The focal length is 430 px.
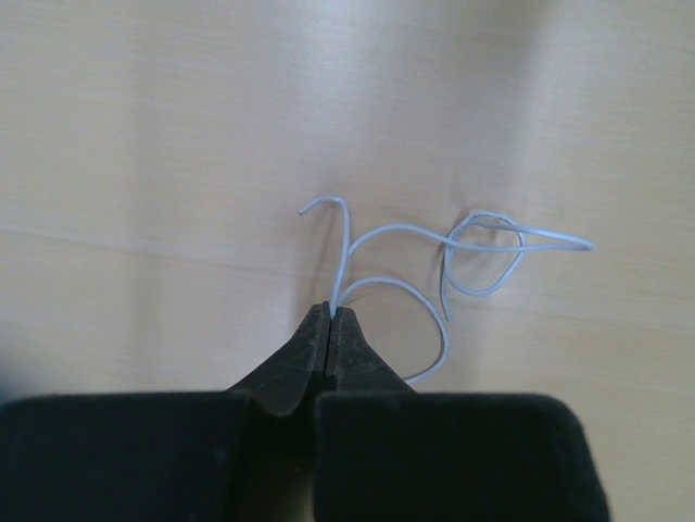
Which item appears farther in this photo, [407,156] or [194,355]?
[194,355]

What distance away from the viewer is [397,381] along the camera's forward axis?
8.2cm

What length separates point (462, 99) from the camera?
0.151 m

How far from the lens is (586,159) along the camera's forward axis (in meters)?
0.154

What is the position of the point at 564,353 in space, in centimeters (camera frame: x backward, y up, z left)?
(-17.3, -3.5, -8.7)

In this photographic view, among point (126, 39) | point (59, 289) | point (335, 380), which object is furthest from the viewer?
point (59, 289)

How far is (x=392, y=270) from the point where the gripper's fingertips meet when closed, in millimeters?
32

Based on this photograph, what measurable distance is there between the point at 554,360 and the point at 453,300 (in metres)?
0.050

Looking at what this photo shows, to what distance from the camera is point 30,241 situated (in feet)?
0.552

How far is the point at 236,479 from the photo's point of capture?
1.52 inches

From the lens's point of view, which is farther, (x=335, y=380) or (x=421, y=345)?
(x=421, y=345)

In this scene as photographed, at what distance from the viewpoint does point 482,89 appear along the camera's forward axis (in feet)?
0.492

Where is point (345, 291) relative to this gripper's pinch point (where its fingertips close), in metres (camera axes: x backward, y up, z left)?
(-0.019, 0.006, -0.004)

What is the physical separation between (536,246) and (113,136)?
0.165 m

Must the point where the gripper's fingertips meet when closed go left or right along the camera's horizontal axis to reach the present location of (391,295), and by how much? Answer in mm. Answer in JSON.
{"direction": "right", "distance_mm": 22}

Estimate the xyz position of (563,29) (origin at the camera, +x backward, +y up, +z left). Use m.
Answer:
(-0.145, 0.082, -0.073)

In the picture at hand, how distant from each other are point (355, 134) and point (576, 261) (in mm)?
97

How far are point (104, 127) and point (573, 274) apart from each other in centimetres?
18.7

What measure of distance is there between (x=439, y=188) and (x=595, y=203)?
0.059m

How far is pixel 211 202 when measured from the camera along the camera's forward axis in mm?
162

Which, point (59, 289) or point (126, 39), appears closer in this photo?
point (126, 39)

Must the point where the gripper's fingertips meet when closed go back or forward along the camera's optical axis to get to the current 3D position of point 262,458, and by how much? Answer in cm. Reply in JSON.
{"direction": "back", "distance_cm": 10.2}

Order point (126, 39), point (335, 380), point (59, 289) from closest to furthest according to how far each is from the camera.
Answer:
1. point (335, 380)
2. point (126, 39)
3. point (59, 289)

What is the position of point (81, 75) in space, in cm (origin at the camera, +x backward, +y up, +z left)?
(-15.3, 7.0, 9.8)

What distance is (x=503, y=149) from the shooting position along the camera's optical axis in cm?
15.4

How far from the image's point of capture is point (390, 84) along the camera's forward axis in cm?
15.0

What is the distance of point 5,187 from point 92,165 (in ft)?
0.120
